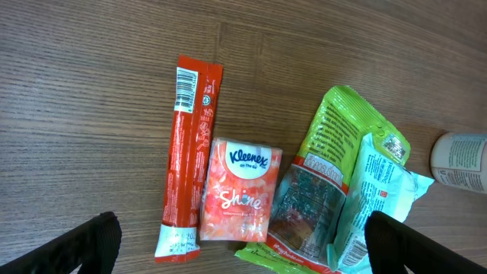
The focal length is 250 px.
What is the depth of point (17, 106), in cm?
15.2
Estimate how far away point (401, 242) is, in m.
0.07
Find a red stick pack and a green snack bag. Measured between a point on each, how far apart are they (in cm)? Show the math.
Red stick pack: pixel (198, 79), depth ≈ 18.7 cm
Green snack bag: pixel (310, 195), depth ≈ 20.7 cm
Difference in the image plane ≈ 12.8 cm
Depth difference = 20.7 - 18.7 = 2.0 cm
Total distance = sqrt(difference in the image plane^2 + depth difference^2) = sqrt(12.8^2 + 2.0^2) = 13.0 cm
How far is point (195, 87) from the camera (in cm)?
18.6
